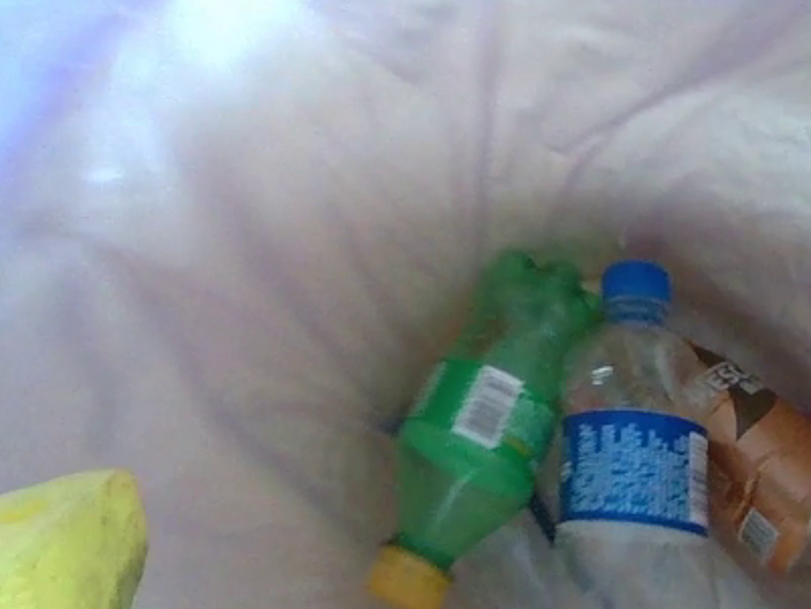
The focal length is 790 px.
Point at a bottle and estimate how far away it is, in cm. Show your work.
Position in the image: (476, 433)
Edges: (412, 410), (540, 459)
Size in the image = sqrt((540 - 412)**2 + (459 - 410)**2) = 137 px
Actual size ~ 5.6 cm
Distance = focal length * actual size / size in the image = 790 * 5.6 / 137 = 32.3 cm
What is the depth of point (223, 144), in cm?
23.3
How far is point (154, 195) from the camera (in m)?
0.22
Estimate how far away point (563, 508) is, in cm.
30.6
